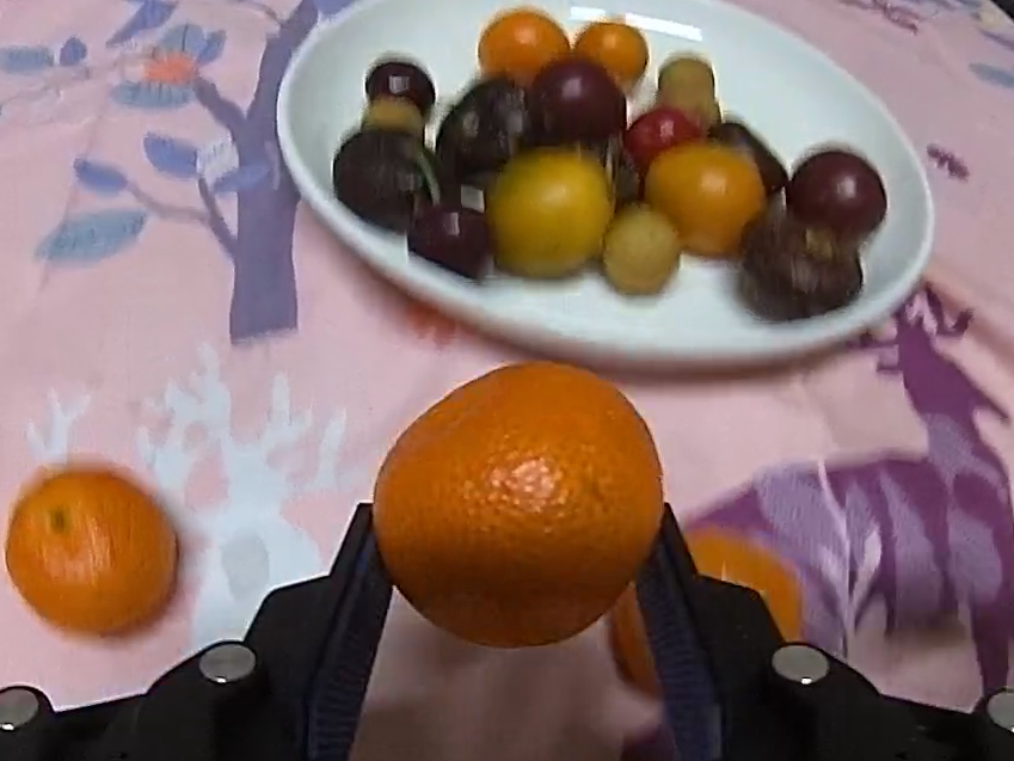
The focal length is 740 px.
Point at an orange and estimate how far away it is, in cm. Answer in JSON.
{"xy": [517, 498], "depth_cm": 9.6}
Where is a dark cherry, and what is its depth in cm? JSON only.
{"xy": [835, 191], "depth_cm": 23.5}
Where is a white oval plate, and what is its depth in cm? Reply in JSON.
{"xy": [803, 105], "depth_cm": 31.5}
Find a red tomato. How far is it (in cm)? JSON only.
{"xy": [663, 127], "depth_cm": 25.7}
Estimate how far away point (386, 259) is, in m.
0.20
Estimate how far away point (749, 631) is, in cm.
8.6
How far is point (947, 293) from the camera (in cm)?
25.3
